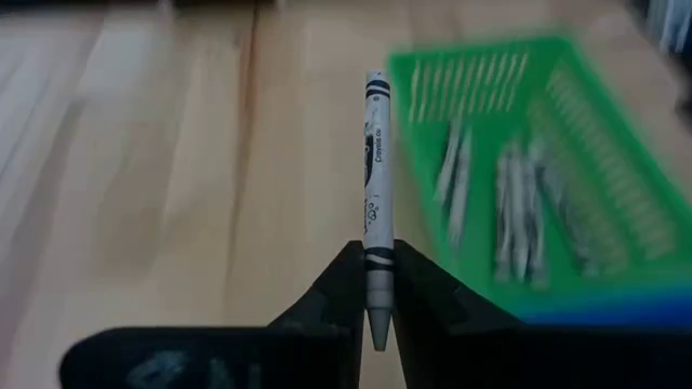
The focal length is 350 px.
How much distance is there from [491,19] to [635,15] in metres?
0.12

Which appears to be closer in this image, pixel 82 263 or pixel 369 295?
pixel 369 295

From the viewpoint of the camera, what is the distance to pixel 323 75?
0.27m

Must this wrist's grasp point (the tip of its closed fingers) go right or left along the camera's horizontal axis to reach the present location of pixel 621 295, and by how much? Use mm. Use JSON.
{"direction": "right", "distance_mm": 105}

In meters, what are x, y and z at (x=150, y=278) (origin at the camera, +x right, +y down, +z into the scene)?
(-0.114, 0.046, 0.200)

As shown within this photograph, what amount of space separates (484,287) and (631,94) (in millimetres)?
186

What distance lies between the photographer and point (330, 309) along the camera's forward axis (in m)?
0.06

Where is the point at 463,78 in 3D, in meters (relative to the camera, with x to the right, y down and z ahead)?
(0.074, -0.077, 0.225)

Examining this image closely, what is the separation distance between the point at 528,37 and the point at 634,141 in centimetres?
8.6

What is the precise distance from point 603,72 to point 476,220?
162mm

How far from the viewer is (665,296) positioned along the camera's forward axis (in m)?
0.15

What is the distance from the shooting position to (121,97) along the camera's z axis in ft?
0.87

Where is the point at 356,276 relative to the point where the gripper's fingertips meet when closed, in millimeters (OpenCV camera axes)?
(-8, -1, -30)

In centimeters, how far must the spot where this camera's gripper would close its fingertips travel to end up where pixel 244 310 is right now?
11.2

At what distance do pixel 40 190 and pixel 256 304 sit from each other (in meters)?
0.17

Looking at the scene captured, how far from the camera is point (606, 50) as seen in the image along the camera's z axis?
0.27 meters

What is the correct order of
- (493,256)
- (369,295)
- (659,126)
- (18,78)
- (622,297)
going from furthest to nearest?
(18,78), (659,126), (493,256), (622,297), (369,295)

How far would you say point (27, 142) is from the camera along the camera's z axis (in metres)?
0.25

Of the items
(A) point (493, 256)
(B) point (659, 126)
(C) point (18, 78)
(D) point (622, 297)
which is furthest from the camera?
(C) point (18, 78)

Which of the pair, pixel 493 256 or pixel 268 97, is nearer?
pixel 493 256

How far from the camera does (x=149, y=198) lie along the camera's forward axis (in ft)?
0.74

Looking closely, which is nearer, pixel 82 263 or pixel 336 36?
pixel 82 263

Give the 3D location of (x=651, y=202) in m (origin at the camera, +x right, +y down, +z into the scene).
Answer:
(0.146, 0.002, 0.167)

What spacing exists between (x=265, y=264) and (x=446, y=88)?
15.9cm

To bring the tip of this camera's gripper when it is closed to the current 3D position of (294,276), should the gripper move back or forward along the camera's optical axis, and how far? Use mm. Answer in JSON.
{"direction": "forward", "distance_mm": 88}

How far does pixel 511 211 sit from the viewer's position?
0.20 meters

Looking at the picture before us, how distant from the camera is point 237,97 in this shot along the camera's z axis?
0.857 feet
